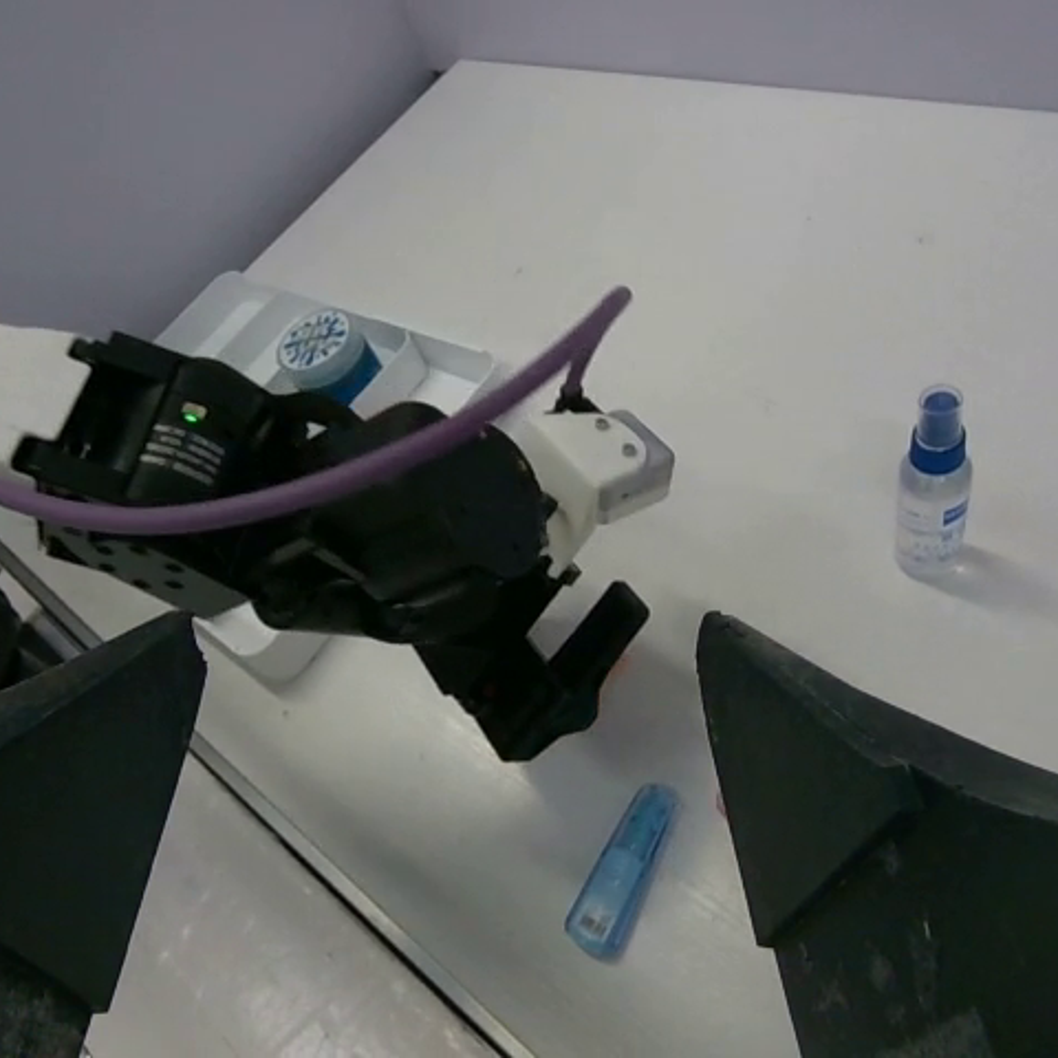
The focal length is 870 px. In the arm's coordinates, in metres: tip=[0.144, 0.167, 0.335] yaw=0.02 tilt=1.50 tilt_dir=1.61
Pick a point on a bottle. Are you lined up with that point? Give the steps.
Bottle: pixel (940, 486)
Spot straight below the gripper: (723, 953)
Offset right in the image ≈ 0.137 m
Offset up in the image ≈ 0.172 m
Image right, in the arm's axes = (cos(yaw), sin(yaw)) = (cos(0.02), sin(0.02)) = (1.000, 0.020)
Image up, in the arm's axes = (-sin(yaw), cos(yaw)) = (-0.020, 1.000)
Move = offset right * image right + offset up * image up = 0.137 * (1.000, 0.020) + 0.172 * (-0.020, 1.000) = (0.134, 0.175) m
Goal = tip + move = (0.144, 0.167) + (0.134, 0.175) = (0.278, 0.342) m
Length of the move = sqrt(0.134^2 + 0.175^2) = 0.220 m
Lined up (within 0.02 m)? 0.220 >= 0.02, so no
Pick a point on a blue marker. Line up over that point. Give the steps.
Blue marker: pixel (624, 869)
Spot straight below the gripper: (723, 953)
Offset right in the image ≈ -0.039 m
Offset up in the image ≈ 0.038 m
Image right, in the arm's axes = (cos(yaw), sin(yaw)) = (cos(0.02), sin(0.02)) = (1.000, 0.020)
Image up, in the arm's axes = (-sin(yaw), cos(yaw)) = (-0.020, 1.000)
Move = offset right * image right + offset up * image up = -0.039 * (1.000, 0.020) + 0.038 * (-0.020, 1.000) = (-0.040, 0.037) m
Goal = tip + move = (0.144, 0.167) + (-0.040, 0.037) = (0.104, 0.204) m
Length of the move = sqrt((-0.040)^2 + 0.037^2) = 0.054 m
Lined up before the move (within 0.02 m)? 0.054 >= 0.02, so no
